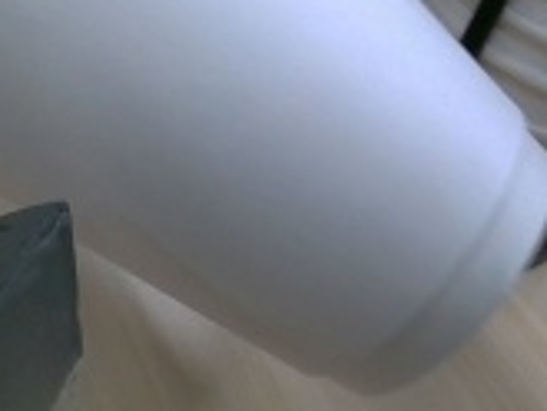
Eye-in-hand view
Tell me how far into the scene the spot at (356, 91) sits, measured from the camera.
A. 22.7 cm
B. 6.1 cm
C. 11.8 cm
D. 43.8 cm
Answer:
C
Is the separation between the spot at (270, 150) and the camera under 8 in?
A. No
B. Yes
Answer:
B
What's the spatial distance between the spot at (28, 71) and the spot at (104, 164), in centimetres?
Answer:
1.9 cm
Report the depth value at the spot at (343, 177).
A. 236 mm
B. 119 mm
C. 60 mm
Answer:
B
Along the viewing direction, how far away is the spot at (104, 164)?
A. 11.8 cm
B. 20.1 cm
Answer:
A
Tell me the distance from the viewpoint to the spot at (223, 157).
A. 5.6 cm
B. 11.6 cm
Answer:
B
